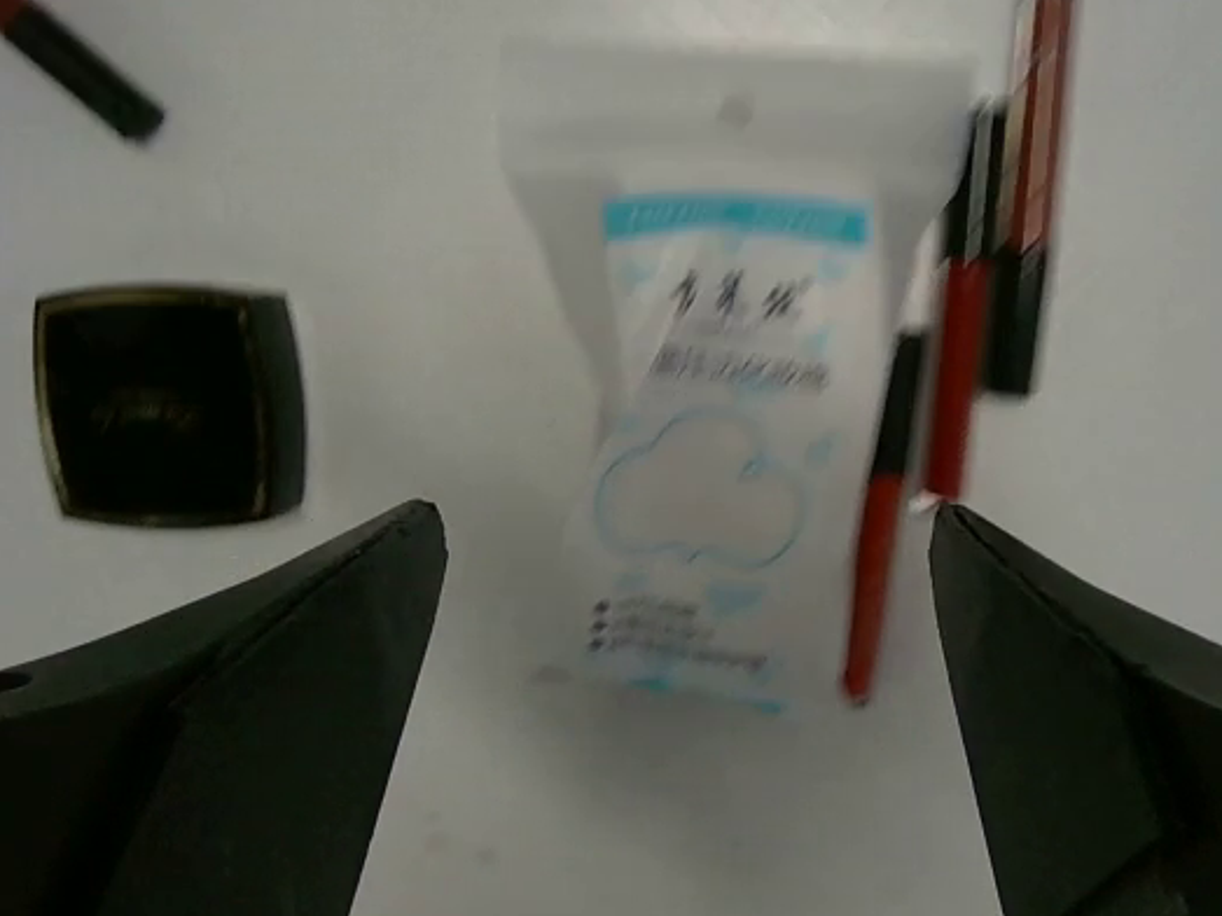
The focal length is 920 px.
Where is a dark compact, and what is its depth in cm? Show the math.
Location: (167, 386)
Opposite edges: (38, 405), (302, 405)
Size in pixels = 302 - 38 = 264 px
Physical size: about 6.9 cm
Depth = focal length * physical size / size in pixels = 920 * 6.9 / 264 = 24.0 cm
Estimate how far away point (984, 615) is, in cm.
12.2
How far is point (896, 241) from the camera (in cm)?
23.9
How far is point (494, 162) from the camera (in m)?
0.244
